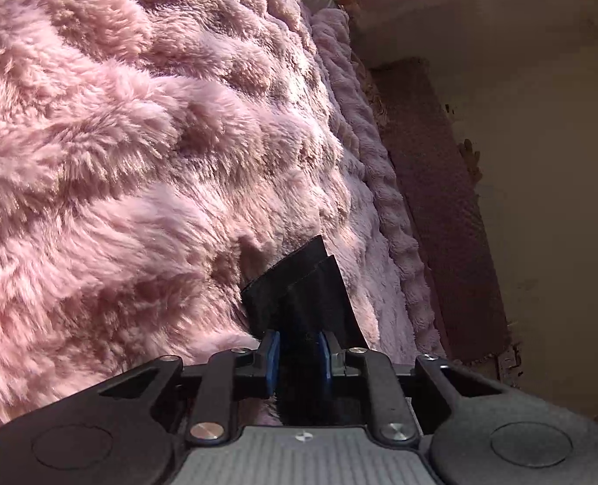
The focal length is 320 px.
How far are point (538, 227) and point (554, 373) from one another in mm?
1214

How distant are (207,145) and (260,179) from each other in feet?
0.168

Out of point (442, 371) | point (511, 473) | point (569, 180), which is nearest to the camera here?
point (511, 473)

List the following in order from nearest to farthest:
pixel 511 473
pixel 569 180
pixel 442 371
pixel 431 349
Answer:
pixel 511 473, pixel 442 371, pixel 431 349, pixel 569 180

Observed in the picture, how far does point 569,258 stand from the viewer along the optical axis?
1.730m

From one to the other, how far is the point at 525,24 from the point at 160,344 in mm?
2002

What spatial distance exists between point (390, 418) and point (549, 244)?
245.2 centimetres

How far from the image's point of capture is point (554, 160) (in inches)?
66.62

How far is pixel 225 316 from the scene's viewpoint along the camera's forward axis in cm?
15.1

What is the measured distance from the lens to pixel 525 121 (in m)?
1.728

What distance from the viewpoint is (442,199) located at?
179.0 cm

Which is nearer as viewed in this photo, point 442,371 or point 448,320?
point 442,371

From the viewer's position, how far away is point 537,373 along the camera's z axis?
187.2cm

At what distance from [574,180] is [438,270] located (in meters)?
1.309

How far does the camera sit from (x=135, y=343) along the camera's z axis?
10.4 cm

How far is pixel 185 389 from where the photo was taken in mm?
86

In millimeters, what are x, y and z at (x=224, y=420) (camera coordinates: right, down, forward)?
(-17, 39, 63)

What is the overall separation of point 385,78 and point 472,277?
1.353m

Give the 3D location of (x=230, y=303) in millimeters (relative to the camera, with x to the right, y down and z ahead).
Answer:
(-34, 30, 157)

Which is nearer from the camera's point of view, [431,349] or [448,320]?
[431,349]

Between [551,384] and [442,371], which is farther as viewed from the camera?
[551,384]

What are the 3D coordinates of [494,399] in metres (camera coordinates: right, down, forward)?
(0.047, 0.037, 0.061)

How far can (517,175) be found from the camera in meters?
1.806
